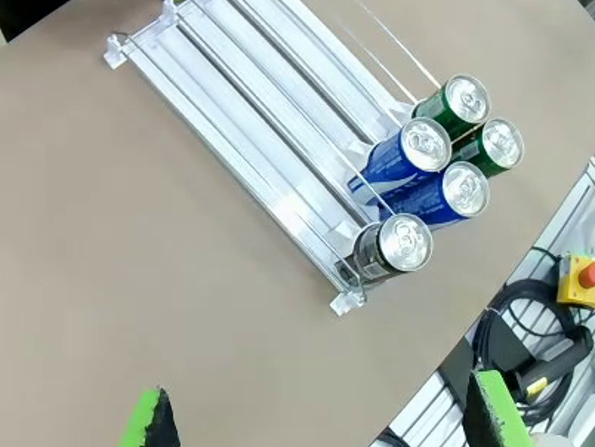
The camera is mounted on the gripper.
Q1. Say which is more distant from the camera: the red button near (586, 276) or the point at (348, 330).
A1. The red button near (586, 276)

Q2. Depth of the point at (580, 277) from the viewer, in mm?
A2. 762 millimetres

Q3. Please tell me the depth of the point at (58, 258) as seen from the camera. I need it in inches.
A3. 19.4 inches

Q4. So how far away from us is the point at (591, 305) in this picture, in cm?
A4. 76.6 centimetres

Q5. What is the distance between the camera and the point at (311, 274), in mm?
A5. 564 millimetres

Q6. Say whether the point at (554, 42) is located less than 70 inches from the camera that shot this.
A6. Yes

